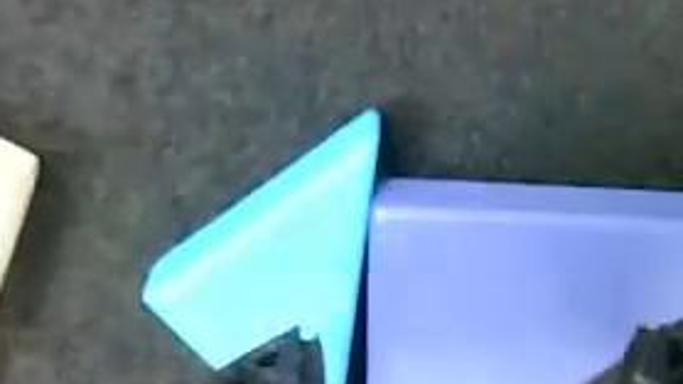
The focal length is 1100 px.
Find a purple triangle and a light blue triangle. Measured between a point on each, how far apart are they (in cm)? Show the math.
Purple triangle: pixel (519, 294), depth ≈ 12.8 cm
Light blue triangle: pixel (266, 272), depth ≈ 12.8 cm
Gap across the image ≈ 2.9 cm
Depth gap = 12.8 - 12.8 = 0.0 cm
Distance = √(gap across the image² + depth gap²) = √(2.9² + 0.0²) = 2.9 cm
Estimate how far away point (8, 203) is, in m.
0.130
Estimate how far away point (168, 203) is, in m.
0.134
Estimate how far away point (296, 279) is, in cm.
12.9
